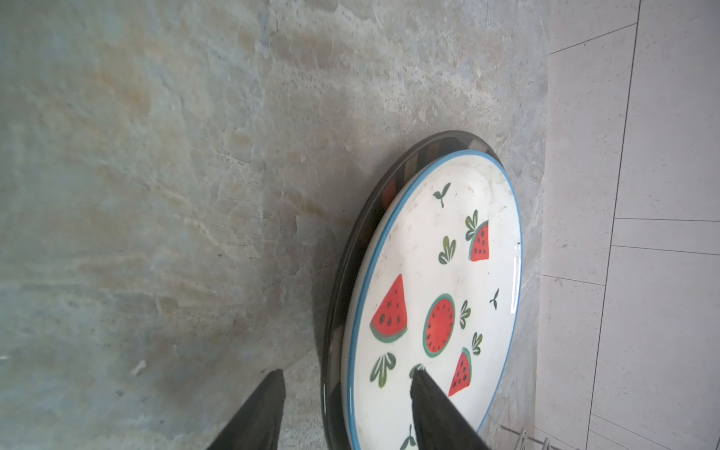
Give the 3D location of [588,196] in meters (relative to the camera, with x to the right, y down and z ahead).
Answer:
(0.343, -0.058, 0.356)

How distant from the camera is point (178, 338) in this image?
0.306ft

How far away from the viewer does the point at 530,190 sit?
323 mm

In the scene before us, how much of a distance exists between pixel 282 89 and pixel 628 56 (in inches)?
16.69

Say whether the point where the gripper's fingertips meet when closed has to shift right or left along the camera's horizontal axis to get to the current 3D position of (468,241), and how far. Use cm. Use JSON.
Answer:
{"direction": "right", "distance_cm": 9.1}

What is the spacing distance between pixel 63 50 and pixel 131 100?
0.053 feet

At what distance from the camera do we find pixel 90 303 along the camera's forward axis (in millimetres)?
77

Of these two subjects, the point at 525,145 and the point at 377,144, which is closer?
the point at 377,144

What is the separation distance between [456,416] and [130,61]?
0.138 m

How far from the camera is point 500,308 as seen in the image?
23.1 cm

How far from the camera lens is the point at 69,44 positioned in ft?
0.228

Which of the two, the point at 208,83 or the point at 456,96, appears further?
the point at 456,96

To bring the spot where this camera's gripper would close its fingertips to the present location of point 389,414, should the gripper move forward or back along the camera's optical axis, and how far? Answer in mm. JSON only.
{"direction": "forward", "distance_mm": 50}

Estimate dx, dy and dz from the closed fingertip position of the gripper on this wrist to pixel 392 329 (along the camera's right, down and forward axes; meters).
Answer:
(0.026, -0.005, 0.045)

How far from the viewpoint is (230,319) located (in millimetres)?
104

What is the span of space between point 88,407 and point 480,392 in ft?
0.831

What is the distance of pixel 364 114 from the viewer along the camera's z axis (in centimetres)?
13.5

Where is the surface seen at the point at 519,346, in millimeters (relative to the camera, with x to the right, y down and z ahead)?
(251, 145, 365)

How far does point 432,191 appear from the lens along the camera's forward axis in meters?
0.147

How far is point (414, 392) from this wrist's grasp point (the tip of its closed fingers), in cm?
2.7

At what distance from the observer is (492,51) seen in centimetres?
22.0

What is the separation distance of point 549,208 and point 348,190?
410 mm

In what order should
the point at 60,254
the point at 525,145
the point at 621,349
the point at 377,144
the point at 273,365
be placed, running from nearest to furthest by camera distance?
the point at 60,254, the point at 273,365, the point at 377,144, the point at 525,145, the point at 621,349

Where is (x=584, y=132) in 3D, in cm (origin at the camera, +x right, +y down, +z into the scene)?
(32.0, -13.6, 33.9)

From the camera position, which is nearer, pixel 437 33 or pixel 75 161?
pixel 75 161

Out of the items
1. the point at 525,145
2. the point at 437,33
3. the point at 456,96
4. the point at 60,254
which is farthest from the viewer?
the point at 525,145

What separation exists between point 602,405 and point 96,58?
2.261ft
